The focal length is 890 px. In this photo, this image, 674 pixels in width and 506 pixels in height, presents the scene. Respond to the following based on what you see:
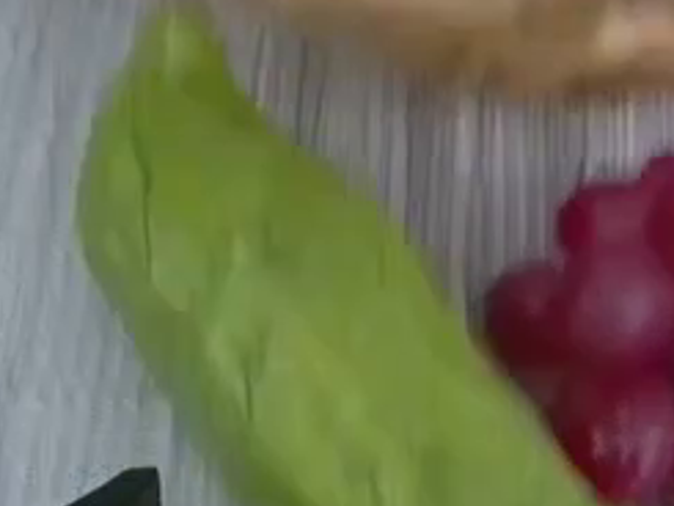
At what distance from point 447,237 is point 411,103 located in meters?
0.03

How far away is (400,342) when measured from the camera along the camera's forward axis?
11.5 centimetres

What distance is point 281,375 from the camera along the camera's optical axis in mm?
111

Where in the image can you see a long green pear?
(353, 424)

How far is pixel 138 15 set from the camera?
0.18 meters

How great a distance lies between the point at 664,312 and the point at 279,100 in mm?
85

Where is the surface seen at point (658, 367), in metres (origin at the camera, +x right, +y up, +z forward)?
(0.045, -0.016, 0.121)

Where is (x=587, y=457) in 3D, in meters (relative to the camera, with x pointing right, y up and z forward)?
(0.035, -0.029, 0.121)

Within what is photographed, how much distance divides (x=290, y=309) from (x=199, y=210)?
0.02m

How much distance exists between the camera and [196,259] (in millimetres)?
118

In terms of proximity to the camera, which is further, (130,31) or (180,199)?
(130,31)

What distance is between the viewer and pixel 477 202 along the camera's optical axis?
0.557 feet

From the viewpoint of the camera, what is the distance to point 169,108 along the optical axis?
0.424 feet

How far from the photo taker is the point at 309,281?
0.381 ft

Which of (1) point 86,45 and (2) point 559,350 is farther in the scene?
(1) point 86,45

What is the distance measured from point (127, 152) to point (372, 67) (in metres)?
0.07

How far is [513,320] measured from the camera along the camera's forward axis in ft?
0.45

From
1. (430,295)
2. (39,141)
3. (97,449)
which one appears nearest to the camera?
(430,295)
